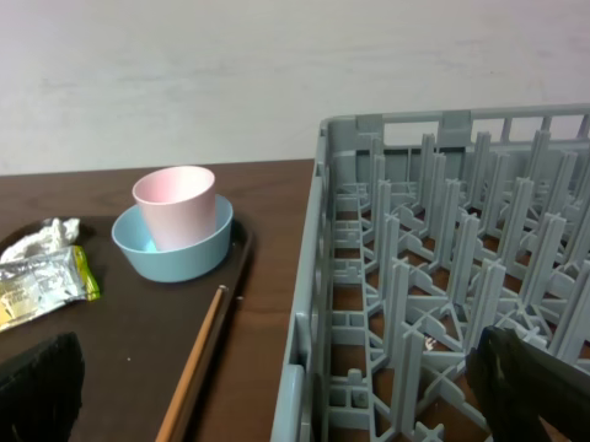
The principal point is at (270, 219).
Q1. Please report the offset of the pink cup from the fingertips as a signed x, y, z triple in inches along the camera axes x right, y down, z forward.
A1. (-2.9, -1.3, 10.1)

